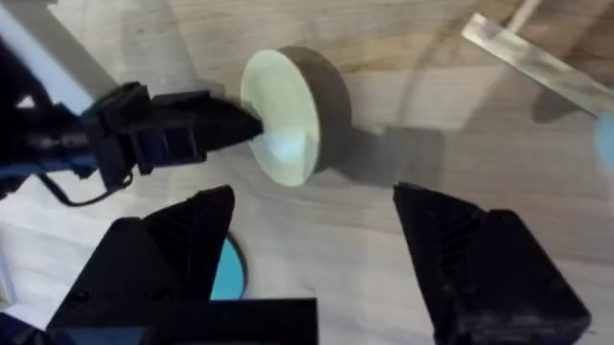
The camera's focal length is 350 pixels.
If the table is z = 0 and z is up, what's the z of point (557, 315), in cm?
Its height is 19.5 centimetres.
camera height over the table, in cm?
The camera is at 27.9 centimetres.
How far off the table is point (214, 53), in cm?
Its height is 0.0 centimetres.
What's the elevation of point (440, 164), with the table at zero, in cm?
Its height is 0.0 centimetres.
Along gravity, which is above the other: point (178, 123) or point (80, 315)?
Point (80, 315) is higher.
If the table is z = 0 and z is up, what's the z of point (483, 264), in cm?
It's 18.4 centimetres up.
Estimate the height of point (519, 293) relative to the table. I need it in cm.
Its height is 19.2 centimetres.
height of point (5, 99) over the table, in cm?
Its height is 13.4 centimetres.
